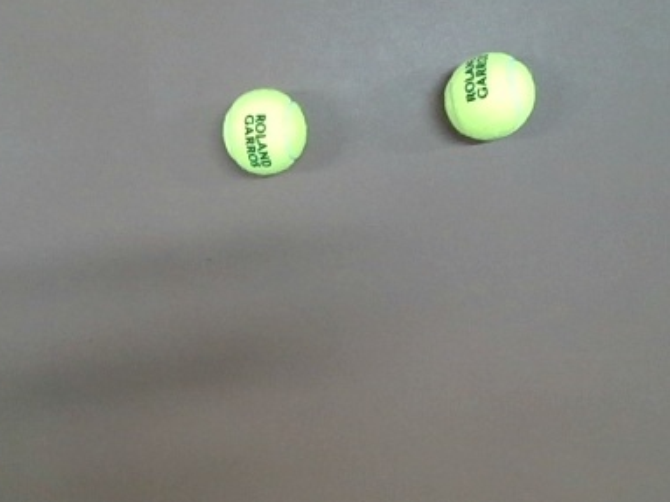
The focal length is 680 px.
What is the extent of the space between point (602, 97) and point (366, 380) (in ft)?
1.04

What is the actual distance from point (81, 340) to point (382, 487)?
1.039 ft

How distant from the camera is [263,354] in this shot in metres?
0.62

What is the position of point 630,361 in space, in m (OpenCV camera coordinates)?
(0.266, 0.100, 0.627)

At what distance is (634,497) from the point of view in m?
0.65

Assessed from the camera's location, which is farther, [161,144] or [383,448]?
[383,448]

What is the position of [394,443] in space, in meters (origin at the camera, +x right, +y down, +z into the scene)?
(0.055, 0.182, 0.635)

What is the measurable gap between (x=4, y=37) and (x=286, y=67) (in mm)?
244

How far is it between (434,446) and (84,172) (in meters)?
0.41

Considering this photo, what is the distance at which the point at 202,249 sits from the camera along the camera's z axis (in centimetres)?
60.1

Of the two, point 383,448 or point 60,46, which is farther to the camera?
point 383,448

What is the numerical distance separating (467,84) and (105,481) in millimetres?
490

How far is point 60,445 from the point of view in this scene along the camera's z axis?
0.63 meters

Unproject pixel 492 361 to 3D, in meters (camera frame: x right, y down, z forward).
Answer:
(0.142, 0.101, 0.624)

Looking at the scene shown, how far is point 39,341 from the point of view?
2.003ft

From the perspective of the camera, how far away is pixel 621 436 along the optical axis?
63.9 cm

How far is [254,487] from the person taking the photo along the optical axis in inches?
25.20

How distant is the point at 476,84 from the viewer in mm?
527

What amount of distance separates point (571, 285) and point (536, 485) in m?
0.20

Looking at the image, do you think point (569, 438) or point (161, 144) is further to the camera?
point (569, 438)

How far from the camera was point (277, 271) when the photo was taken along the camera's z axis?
606mm
